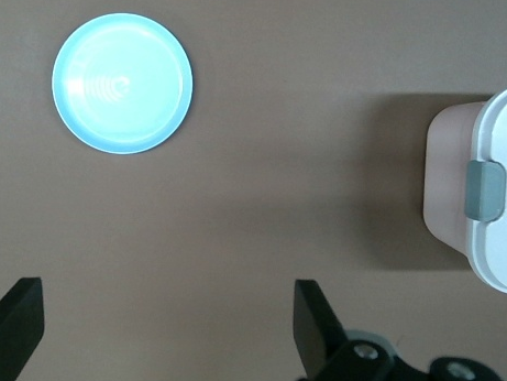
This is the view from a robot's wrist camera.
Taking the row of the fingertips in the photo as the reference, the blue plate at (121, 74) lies above it.
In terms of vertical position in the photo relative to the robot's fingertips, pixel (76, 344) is further down.
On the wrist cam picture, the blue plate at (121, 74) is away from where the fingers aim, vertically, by 0.117 m up.
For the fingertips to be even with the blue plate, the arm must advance 0.424 m.
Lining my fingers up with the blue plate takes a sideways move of 0.089 m left.
